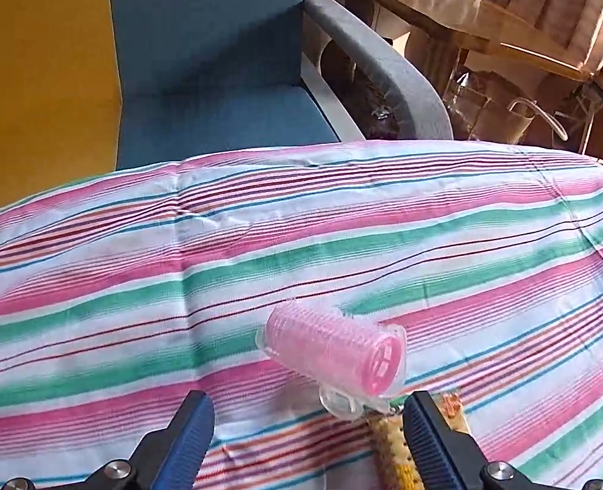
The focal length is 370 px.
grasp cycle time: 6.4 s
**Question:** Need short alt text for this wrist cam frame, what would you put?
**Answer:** Gripper above items on a table

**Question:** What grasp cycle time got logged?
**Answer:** The logged grasp cycle time is 6.4 s.

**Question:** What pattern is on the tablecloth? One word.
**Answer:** Striped

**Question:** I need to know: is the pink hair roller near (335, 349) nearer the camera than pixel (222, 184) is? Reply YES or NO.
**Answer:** YES

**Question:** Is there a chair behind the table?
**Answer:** Yes, there's a chair with an armrest behind it.

